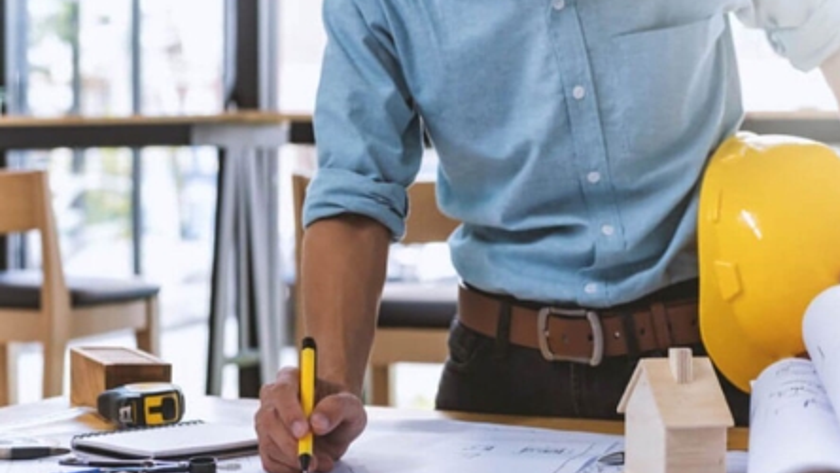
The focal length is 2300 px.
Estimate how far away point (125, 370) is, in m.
2.460
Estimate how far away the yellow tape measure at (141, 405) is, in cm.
234.3
